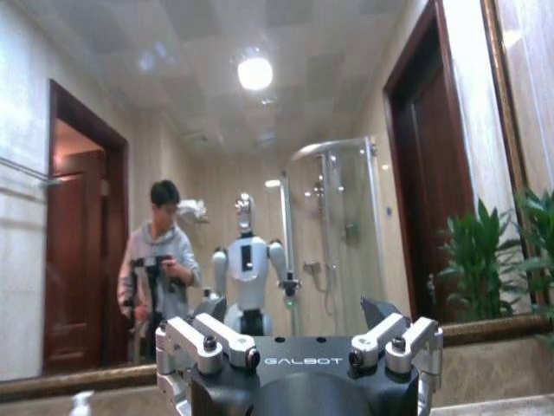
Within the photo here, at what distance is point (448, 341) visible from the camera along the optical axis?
59.8 centimetres
